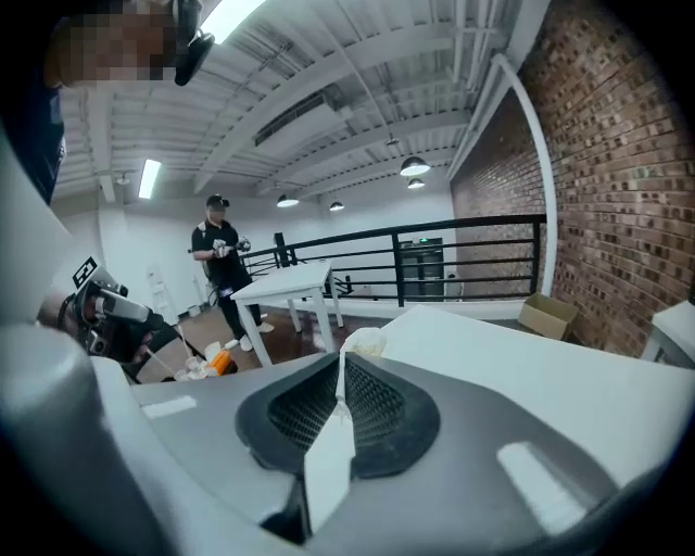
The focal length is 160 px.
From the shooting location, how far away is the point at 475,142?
6.133 feet

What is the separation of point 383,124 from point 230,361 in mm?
3610

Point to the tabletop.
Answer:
(543,374)

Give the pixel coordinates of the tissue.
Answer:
(364, 343)

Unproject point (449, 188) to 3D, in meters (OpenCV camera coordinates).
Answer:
(3.081, -2.675, 4.230)

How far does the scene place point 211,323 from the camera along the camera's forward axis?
2.170m

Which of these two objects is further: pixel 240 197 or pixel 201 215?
pixel 240 197

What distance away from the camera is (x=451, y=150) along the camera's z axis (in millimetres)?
3020

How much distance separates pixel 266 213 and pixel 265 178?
95.7 centimetres

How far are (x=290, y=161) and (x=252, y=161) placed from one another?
790mm

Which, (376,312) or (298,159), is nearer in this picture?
(376,312)

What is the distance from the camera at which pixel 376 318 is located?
175.2 centimetres

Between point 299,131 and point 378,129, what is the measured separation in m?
1.387

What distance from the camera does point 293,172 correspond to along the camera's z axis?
306.9 centimetres

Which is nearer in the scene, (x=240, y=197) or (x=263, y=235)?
(x=240, y=197)

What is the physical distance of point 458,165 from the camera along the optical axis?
2.975 meters

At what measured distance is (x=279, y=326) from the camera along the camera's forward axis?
1890mm

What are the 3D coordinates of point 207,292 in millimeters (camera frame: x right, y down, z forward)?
(-3044, 372, 2912)

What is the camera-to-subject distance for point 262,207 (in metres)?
3.950
